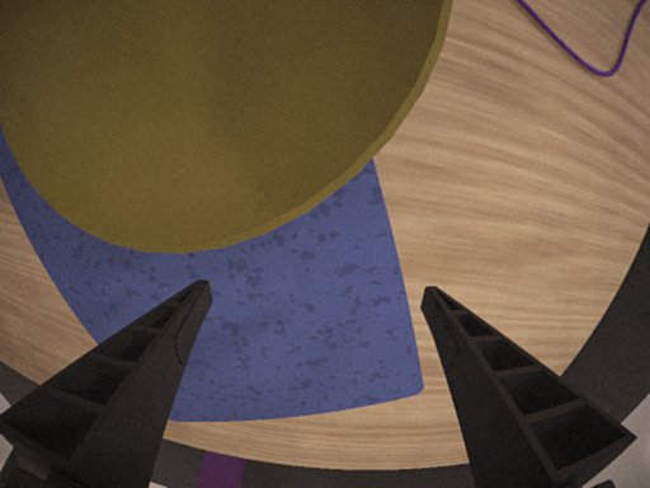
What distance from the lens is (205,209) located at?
0.116m

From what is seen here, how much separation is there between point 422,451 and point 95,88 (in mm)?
417

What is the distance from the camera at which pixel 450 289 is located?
171 mm

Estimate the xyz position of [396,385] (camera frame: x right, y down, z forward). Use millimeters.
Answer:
(55, 108, 213)

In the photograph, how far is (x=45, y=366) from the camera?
24.7 centimetres

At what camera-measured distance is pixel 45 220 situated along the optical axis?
6.10 inches

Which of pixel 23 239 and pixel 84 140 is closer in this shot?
pixel 84 140

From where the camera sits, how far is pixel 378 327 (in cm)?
18.5

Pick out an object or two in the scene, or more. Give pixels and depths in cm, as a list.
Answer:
- bowl [206, 107]: 12.3 cm

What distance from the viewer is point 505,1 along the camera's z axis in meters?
0.097

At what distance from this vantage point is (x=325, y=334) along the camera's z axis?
0.618ft

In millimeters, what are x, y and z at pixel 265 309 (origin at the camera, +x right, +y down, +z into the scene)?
(-36, 39, 180)

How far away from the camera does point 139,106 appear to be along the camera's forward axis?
120mm

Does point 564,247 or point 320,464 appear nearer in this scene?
point 564,247

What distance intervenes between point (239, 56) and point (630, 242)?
0.288 m

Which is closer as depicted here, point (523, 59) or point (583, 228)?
point (523, 59)

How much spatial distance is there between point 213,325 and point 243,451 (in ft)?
0.670

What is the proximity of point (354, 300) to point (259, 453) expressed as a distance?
24.3 centimetres
